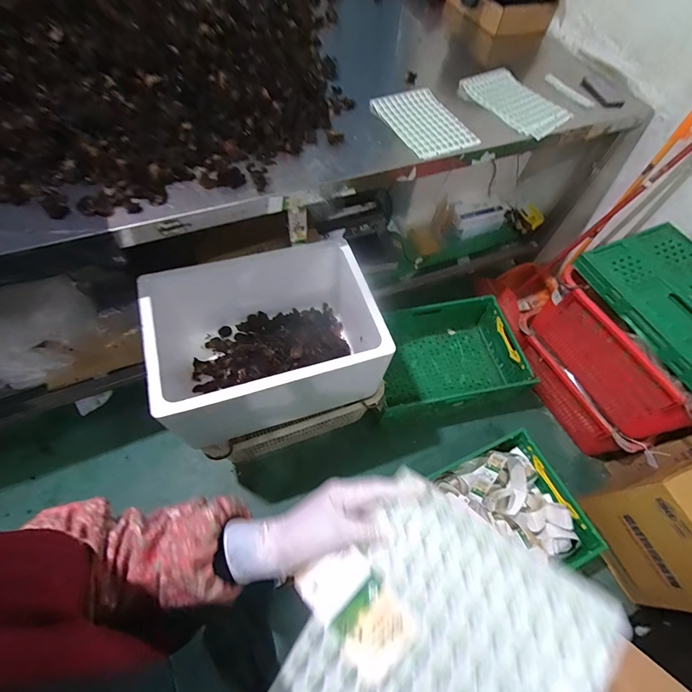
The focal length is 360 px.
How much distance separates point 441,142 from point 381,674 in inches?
43.14

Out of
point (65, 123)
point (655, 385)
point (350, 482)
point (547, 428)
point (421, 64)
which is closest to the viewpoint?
point (350, 482)

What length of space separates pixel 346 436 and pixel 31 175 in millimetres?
1167

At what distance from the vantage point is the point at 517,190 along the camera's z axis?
1.57m

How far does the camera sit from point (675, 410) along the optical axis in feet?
3.31

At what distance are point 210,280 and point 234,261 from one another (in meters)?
0.09

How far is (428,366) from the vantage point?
5.005ft

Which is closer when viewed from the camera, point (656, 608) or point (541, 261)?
point (656, 608)

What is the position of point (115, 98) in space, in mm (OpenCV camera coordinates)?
(-519, -557, 809)

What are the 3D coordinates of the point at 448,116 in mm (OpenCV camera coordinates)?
(293, -656, 1029)

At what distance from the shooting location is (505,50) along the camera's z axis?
4.432ft

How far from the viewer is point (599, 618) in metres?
0.28

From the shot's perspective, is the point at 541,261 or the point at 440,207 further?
the point at 541,261

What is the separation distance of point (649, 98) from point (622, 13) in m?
0.30

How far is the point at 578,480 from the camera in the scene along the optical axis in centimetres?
136.2

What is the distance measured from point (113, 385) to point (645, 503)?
1724mm

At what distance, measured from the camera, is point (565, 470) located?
1.38 meters

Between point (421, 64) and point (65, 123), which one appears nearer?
point (65, 123)

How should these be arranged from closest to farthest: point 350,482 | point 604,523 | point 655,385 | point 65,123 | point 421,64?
point 350,482 → point 65,123 → point 655,385 → point 604,523 → point 421,64

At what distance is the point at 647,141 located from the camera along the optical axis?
119.3 centimetres

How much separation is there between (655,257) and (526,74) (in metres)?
0.89

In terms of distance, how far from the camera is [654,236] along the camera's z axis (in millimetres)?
1178

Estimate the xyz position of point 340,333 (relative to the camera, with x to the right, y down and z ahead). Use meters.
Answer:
(-0.020, -0.042, 1.221)
